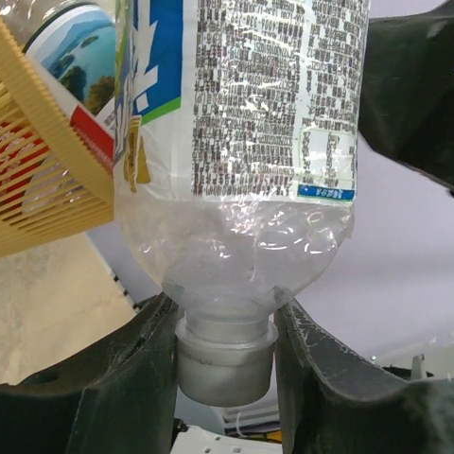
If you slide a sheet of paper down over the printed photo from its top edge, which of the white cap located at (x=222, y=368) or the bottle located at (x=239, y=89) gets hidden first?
the bottle
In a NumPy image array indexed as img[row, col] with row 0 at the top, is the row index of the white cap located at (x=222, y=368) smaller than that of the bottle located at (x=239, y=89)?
no
